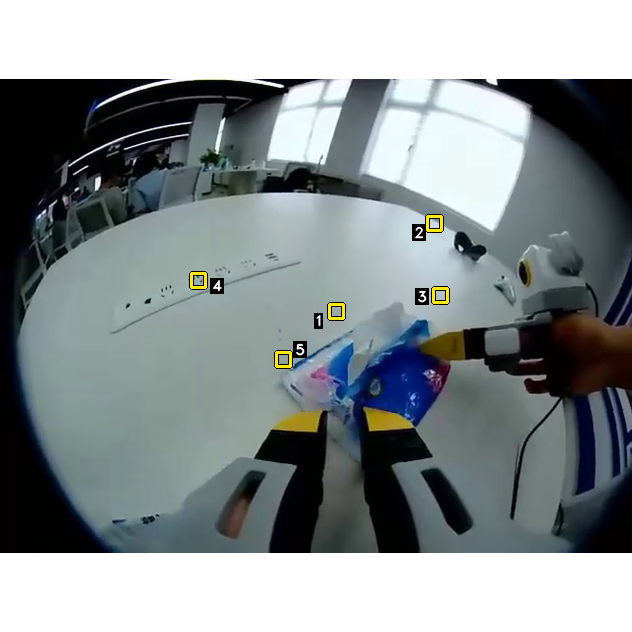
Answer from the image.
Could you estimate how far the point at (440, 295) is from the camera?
about 35.5 cm
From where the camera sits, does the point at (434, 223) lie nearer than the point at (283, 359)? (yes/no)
no
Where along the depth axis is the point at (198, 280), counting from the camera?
about 23.0 cm
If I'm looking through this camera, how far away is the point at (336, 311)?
about 24.7 cm
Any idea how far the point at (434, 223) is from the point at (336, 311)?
about 136.0 cm
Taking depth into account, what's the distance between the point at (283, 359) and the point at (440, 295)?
about 31.1 cm
